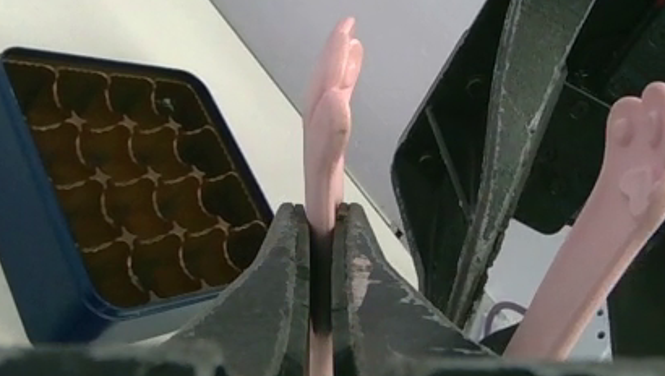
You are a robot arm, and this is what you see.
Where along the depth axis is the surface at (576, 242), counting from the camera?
~5.6 in
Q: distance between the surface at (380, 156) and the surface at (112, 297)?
~20.3 in
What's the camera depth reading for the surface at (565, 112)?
~8.3 in
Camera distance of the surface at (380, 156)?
~34.2 in
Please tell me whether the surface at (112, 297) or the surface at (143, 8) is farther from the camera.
the surface at (143, 8)
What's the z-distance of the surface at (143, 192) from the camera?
~18.2 in
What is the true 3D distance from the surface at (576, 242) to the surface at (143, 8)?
~23.9 in
